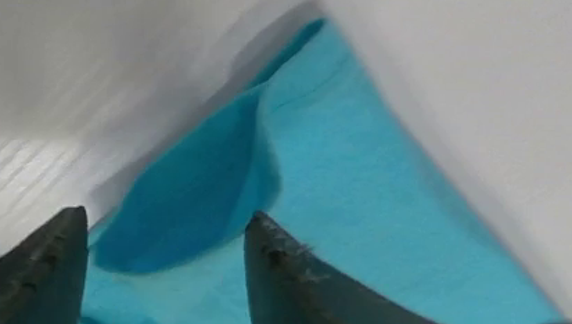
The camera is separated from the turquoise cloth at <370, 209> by twenty-one centimetres.
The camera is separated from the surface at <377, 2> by eighteen centimetres.
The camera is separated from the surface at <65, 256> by eleven centimetres.
